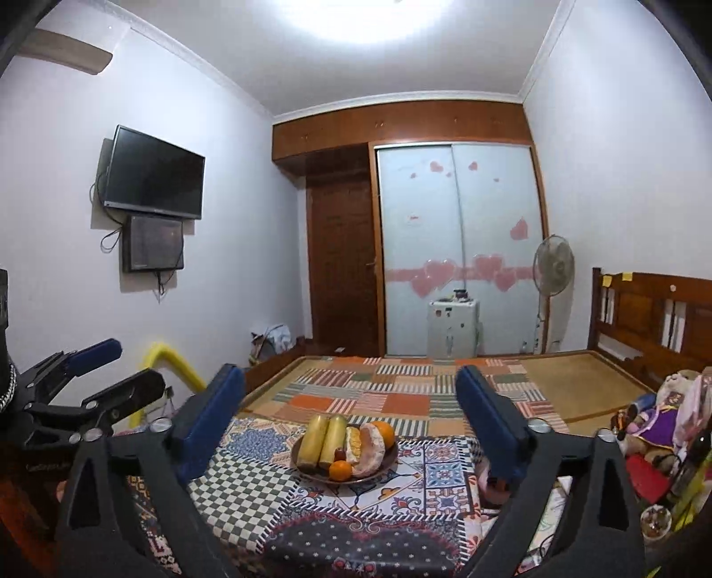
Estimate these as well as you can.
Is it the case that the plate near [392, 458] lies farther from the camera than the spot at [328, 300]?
No

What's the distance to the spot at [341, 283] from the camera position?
Approx. 308 cm

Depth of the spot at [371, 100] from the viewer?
Approx. 214 cm

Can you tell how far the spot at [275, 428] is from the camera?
Approx. 57 cm

